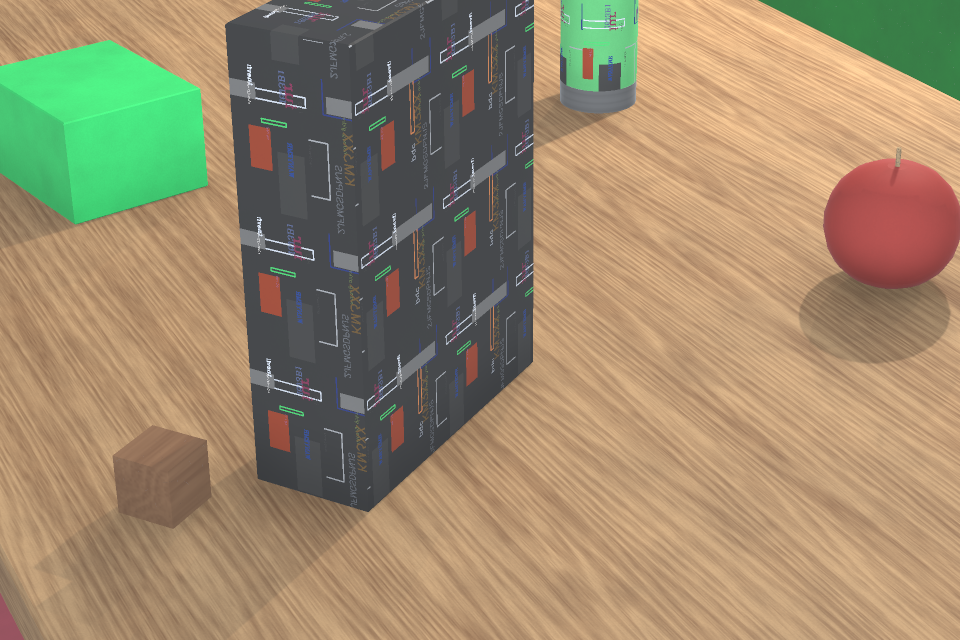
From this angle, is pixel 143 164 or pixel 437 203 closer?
pixel 437 203

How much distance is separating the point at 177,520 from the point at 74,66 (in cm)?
42.2

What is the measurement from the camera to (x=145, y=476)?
86.3 centimetres

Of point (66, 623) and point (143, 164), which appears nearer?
point (66, 623)

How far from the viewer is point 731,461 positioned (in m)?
0.913

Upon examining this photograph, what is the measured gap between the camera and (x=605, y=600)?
0.818 meters

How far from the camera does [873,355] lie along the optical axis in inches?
39.41

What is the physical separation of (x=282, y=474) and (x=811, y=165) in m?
0.460

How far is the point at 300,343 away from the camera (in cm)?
85.6

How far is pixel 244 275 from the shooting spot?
0.856m

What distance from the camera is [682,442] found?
92.8cm

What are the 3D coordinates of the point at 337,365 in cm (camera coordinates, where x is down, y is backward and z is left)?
(1.9, -85.1, 6.0)

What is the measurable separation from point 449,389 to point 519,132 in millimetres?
123

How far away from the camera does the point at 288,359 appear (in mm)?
863

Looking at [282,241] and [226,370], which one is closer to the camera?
[282,241]

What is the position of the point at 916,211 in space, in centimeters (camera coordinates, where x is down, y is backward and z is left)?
(-5.5, -102.6, -22.2)

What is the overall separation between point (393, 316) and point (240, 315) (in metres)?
0.208

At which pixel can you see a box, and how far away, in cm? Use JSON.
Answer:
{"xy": [99, 131], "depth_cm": 113.6}
